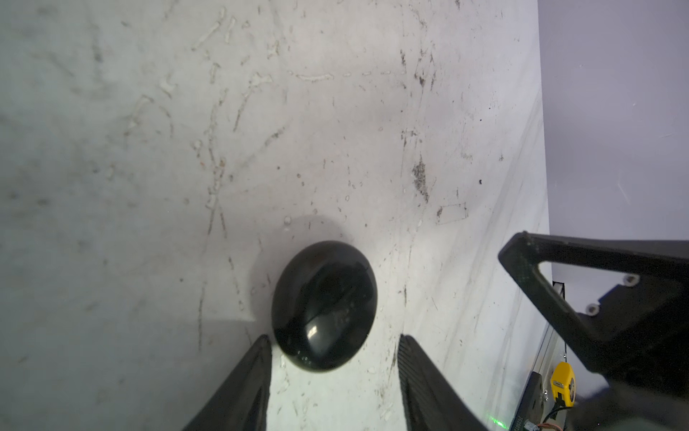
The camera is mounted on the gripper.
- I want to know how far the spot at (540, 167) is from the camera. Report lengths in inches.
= 14.3
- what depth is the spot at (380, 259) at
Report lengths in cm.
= 14.1
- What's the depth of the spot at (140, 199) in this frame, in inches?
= 2.9
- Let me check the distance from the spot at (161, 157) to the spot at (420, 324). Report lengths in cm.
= 17.1
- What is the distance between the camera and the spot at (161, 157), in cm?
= 7.6
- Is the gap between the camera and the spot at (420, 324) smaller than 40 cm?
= yep
